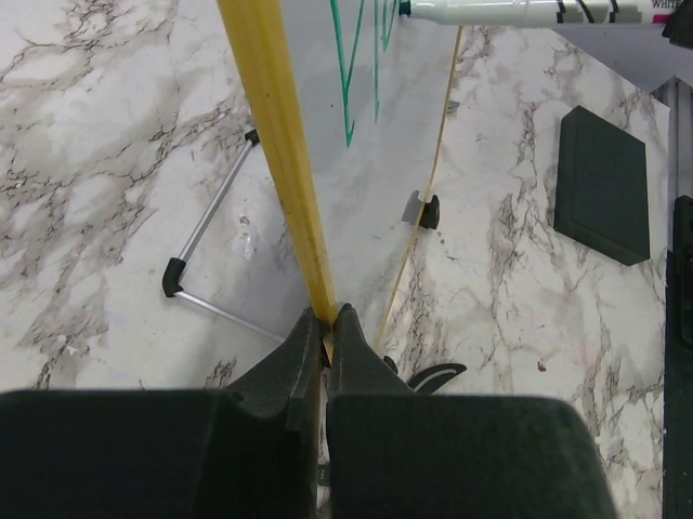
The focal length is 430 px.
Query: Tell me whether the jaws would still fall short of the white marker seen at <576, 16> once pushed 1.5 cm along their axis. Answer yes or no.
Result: Yes.
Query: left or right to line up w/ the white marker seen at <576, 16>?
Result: Right.
